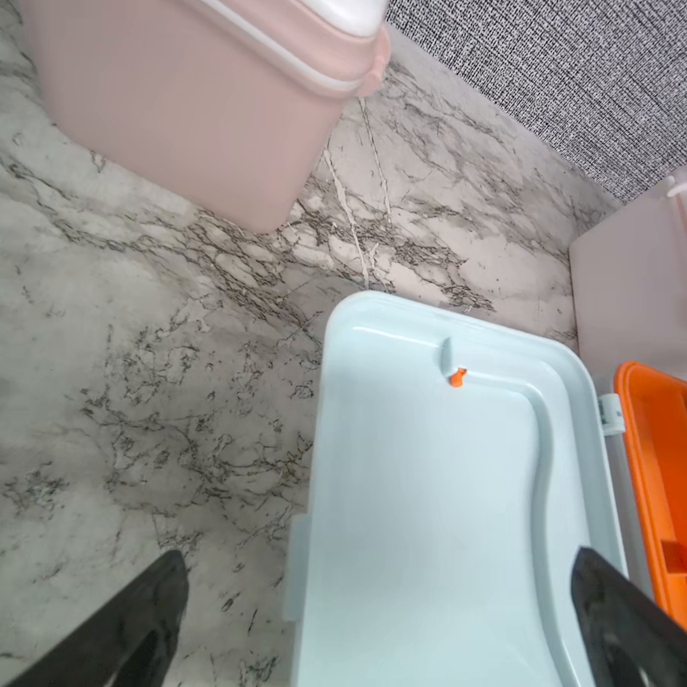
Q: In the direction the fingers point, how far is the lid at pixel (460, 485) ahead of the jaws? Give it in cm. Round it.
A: 8 cm or so.
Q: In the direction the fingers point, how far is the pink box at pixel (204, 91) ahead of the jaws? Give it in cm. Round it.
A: 16 cm or so.
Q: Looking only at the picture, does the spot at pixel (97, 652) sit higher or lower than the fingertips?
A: The spot at pixel (97, 652) is lower in the picture.
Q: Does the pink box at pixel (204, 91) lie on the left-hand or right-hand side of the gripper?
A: Looks like left.
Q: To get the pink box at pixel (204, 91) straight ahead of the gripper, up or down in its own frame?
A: In the tool frame, pointing straight at the pink box at pixel (204, 91) requires the gripper to move up.
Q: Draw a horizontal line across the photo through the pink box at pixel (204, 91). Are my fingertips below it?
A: Yes.
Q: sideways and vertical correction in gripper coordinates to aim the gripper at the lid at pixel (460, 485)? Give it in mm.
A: The alignment correction needed for the lid at pixel (460, 485) in gripper coordinates is 43 mm to the right and 50 mm down.
